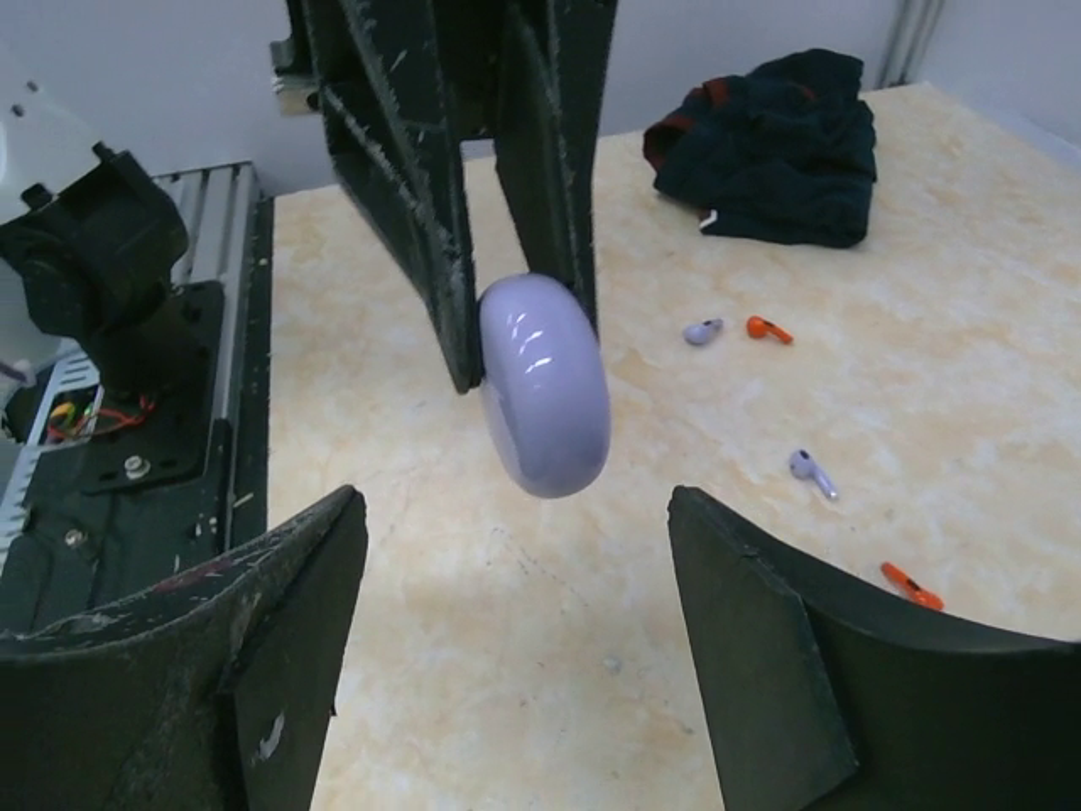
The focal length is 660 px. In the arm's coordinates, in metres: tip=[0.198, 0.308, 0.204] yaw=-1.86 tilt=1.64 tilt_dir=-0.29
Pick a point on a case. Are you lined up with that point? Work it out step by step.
Case: at (544, 408)
Spot straight below the gripper: (523, 500)
Gap right in the picture ~ 0.005 m
Gap up in the picture ~ -0.002 m
Picture right, in the arm's axes = (cos(yaw), sin(yaw)) = (cos(-1.86), sin(-1.86)) = (-0.285, -0.958)
Picture up, in the arm's axes = (-sin(yaw), cos(yaw)) = (0.958, -0.285)
Move = gap right * picture right + gap up * picture up = 0.005 * (-0.285, -0.958) + (-0.002) * (0.958, -0.285) = (-0.003, -0.004) m
New position = tip + move = (0.198, 0.308) + (-0.003, -0.004) = (0.195, 0.304) m
Distance to move = sqrt((-0.003)**2 + (-0.004)**2) = 0.005 m
Lined up (within 0.02 m)? 0.005 < 0.02, so yes
